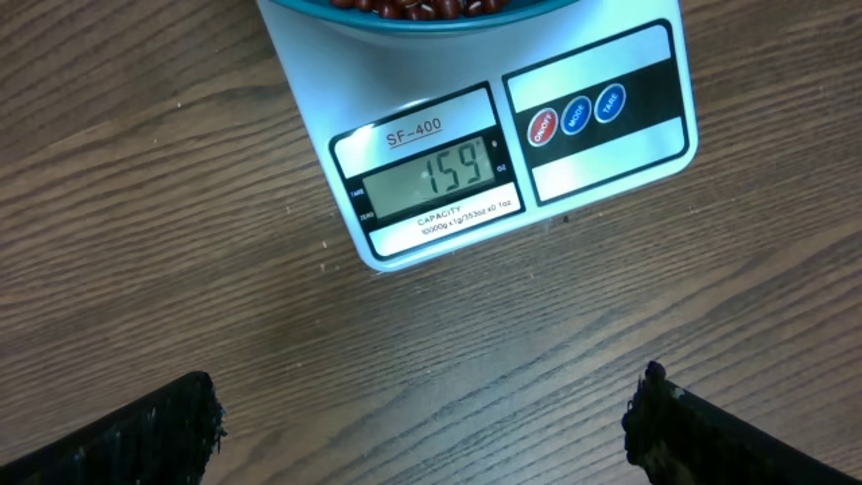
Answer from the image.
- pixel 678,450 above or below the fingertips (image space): Below.
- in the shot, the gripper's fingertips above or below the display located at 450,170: Below.
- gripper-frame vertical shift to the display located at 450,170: 2.0 cm up.
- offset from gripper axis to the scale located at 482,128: 2.1 cm right, then 3.6 cm up.
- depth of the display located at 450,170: 18.1 cm.
